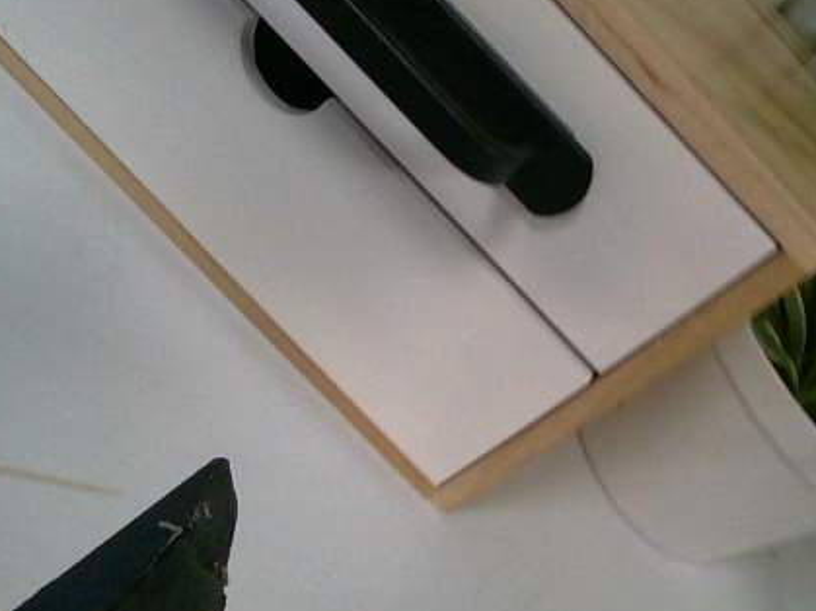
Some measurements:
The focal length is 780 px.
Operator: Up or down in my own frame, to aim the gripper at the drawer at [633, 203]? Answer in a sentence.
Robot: In the gripper's frame, pointing straight at the drawer at [633, 203] requires the gripper to move down.
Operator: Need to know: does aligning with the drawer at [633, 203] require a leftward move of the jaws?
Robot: no
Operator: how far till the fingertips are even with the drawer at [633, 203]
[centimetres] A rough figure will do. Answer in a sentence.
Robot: Along the tool axis, the drawer at [633, 203] sits beyond the tool tip by 16 centimetres.
